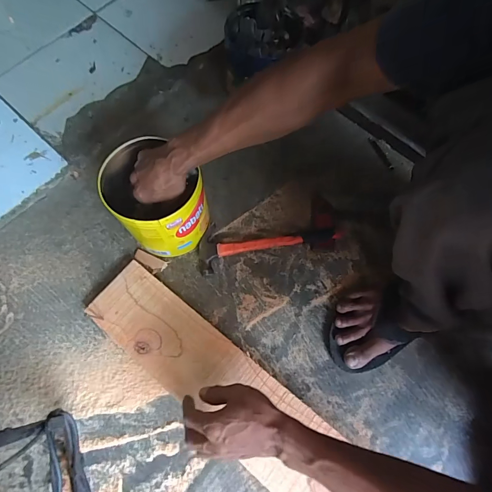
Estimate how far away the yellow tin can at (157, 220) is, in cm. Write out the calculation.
Edges: (114, 149), (199, 243)
True size ≈ 21.1 cm
Size in pixels = √((199 − 114)² + (243 − 149)²) = 127 px
Focal length ≈ 330 px
Distance = focal length × true size / size in pixels = 330 × 21.1 / 127 = 54.8 cm
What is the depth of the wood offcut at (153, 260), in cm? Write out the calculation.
Edges: (134, 252), (166, 267)
True size ≈ 6.4 cm
Size in pixels = √((166 − 134)² + (267 − 252)²) = 35 px
Distance = focal length × true size / size in pixels = 330 × 6.4 / 35 = 60.3 cm
